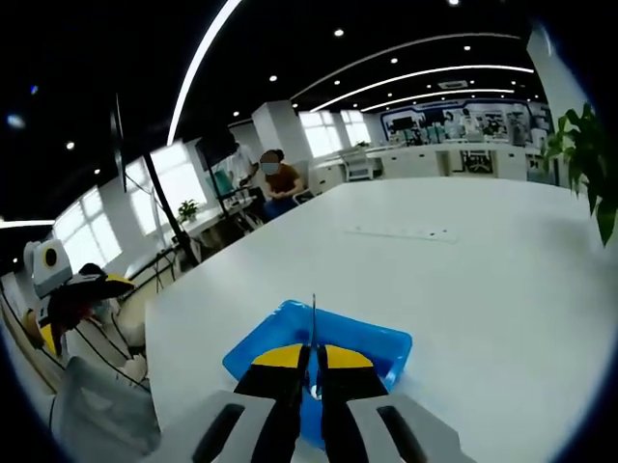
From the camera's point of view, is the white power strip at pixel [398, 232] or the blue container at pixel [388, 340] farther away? The white power strip
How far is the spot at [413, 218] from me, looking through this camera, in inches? Approx. 18.7 inches
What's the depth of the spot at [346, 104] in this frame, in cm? Approx. 484.9 centimetres
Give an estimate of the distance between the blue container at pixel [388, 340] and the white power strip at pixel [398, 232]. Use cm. Approx. 32.0 centimetres
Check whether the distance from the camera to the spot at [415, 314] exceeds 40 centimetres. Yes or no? No
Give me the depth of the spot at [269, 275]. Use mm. Approx. 446 millimetres
